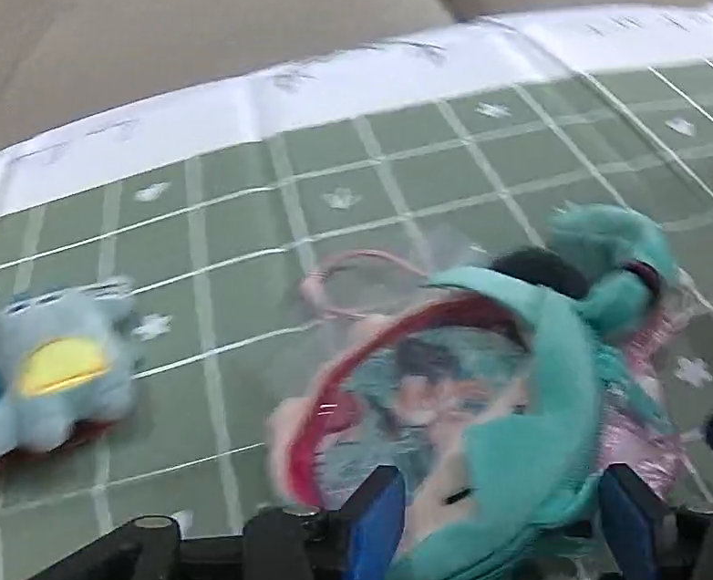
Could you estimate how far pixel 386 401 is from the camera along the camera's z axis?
0.186 meters

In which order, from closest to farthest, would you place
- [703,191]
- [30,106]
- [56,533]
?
[56,533], [703,191], [30,106]

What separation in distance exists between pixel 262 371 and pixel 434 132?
16.3 cm

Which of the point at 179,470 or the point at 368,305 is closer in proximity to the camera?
the point at 179,470

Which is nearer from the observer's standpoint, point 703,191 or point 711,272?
point 711,272

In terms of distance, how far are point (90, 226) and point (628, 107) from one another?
0.946 ft

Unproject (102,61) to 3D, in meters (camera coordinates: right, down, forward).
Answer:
(-0.200, -0.171, 0.476)

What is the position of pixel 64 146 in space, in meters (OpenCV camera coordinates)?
(-0.185, -0.088, 0.389)

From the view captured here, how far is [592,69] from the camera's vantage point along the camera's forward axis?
1.230 feet

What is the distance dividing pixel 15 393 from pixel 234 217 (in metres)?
0.137

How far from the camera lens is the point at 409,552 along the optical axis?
5.76 inches

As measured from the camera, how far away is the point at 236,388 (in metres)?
0.238

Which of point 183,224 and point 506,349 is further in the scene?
point 183,224

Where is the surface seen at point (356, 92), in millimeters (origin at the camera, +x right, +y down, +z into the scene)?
(-3, -113, 380)

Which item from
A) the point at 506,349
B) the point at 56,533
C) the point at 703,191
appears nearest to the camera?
the point at 506,349

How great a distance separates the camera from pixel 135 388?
9.59 inches

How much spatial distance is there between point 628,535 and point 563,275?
92 mm

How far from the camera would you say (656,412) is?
171mm

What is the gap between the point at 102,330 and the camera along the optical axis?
235 mm

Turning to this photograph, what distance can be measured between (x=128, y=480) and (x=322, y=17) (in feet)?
1.242

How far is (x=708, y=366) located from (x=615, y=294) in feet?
0.228

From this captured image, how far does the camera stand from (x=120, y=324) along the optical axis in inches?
10.24

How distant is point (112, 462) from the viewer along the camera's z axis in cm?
22.1
